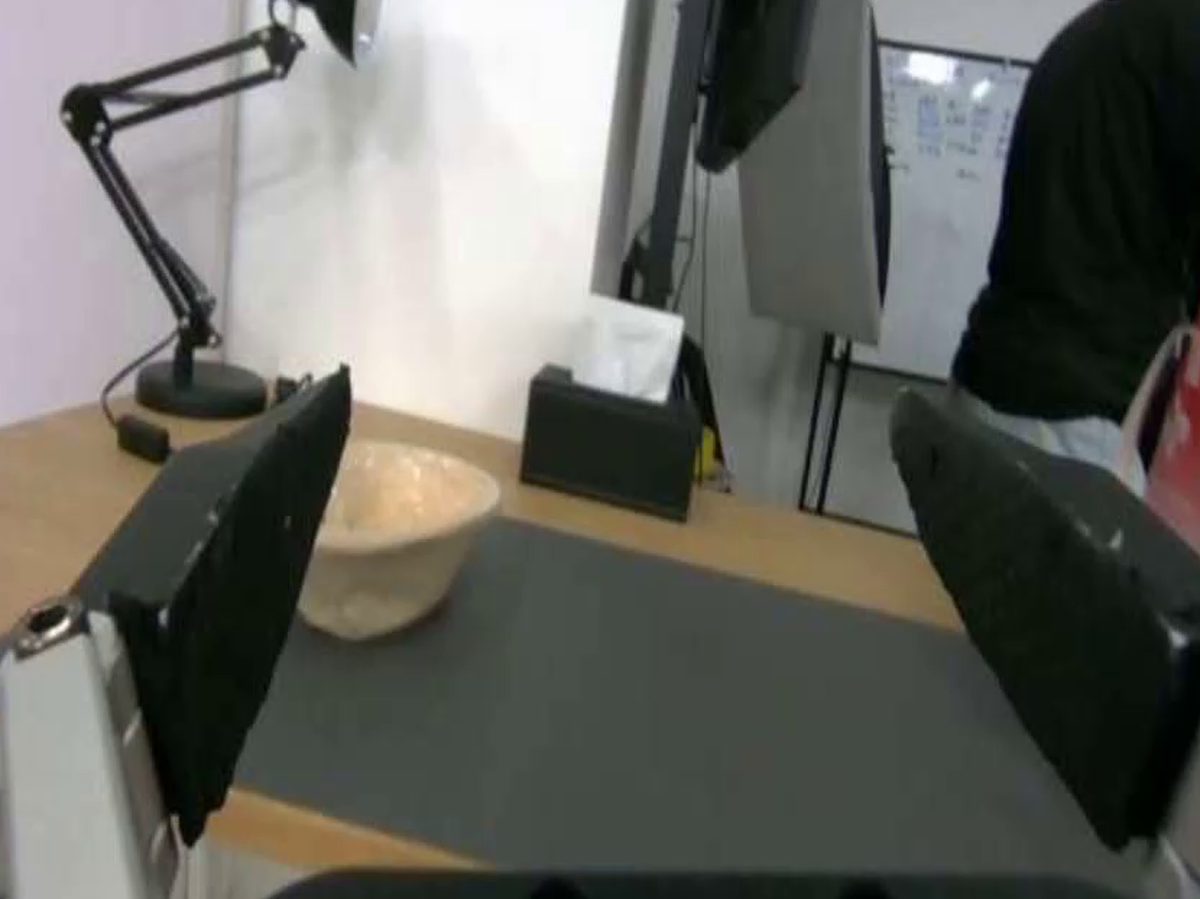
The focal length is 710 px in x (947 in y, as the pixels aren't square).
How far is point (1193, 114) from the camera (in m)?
1.09
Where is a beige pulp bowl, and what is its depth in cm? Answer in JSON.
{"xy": [379, 539], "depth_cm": 42.3}
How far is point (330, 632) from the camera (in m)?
0.47
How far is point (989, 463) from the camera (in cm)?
10.2
